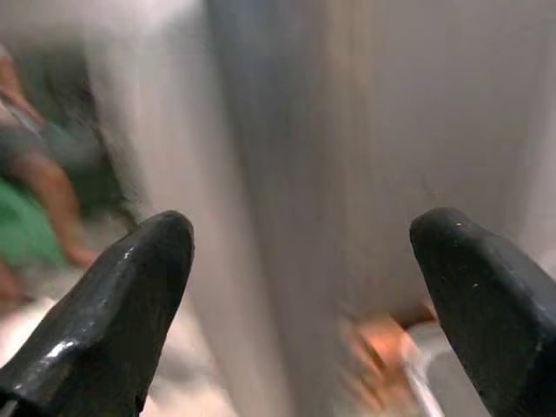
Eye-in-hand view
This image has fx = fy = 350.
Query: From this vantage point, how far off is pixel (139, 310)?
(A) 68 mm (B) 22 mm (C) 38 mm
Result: (A)
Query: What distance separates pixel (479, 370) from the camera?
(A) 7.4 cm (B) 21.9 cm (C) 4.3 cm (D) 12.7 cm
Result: (A)
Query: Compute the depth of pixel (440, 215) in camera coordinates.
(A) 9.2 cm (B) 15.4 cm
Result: (A)
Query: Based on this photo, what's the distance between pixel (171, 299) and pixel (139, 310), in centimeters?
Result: 1.7 cm
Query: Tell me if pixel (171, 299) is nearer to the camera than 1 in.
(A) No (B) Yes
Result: (A)
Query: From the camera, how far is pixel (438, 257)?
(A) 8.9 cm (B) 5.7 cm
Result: (A)
